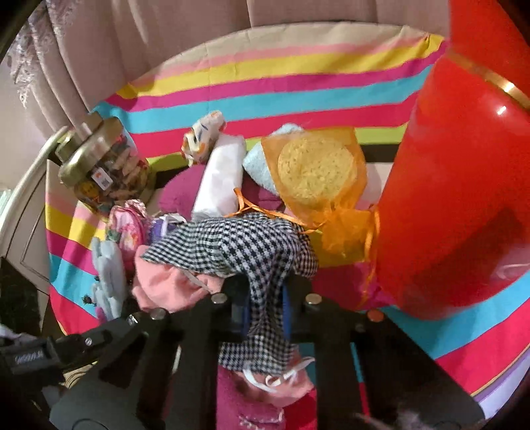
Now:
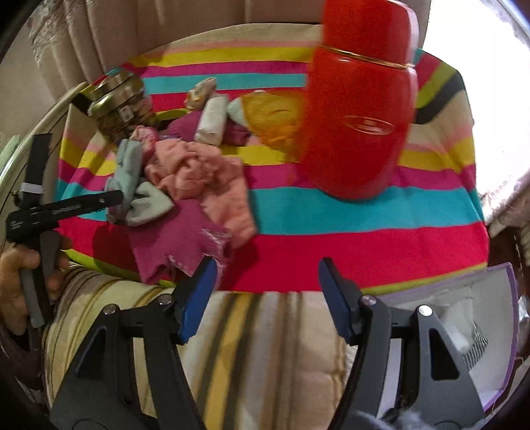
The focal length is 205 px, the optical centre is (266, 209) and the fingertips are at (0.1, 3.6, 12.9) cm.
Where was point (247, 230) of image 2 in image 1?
[301, 390]
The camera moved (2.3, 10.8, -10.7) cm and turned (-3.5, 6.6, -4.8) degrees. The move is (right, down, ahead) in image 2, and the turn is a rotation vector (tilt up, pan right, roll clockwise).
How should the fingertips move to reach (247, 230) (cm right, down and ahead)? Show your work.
Same point in image 1: (301, 390)
Lens distortion: too large to triangulate
Estimated depth: about 22.3 cm
Right of the camera = (x - centre x) * depth / focal length = (247 - 266) * 22.3 / 205 = -2.1 cm
Down from the camera = (y - centre y) * depth / focal length = (230 - 209) * 22.3 / 205 = 2.3 cm
From the fingertips = (right, down, depth) - fingertips = (-2.1, 2.3, 22.3) - (0.1, 3.6, 12.9) = (-2.2, -1.3, 9.4) cm
Between the fingers? no
